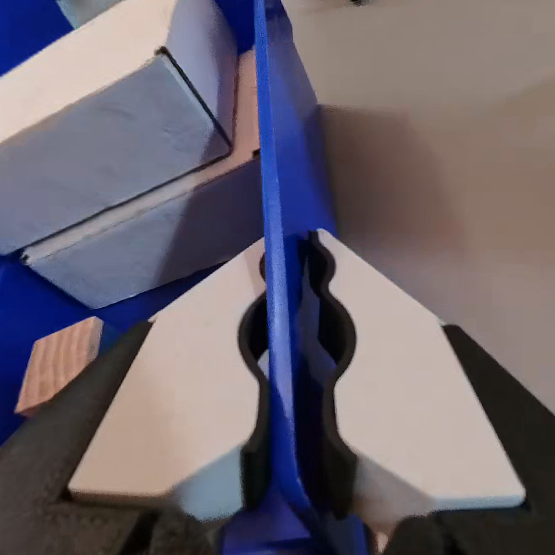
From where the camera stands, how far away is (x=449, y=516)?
0.199ft

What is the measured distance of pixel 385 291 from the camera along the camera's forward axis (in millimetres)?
103

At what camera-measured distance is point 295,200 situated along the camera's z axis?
14.3cm

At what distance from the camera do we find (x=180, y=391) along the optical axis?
0.080 meters

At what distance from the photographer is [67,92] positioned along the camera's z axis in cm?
21.5

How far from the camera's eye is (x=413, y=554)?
5.6 cm

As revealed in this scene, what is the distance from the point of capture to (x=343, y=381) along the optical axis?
81 mm

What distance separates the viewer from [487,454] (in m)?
0.068
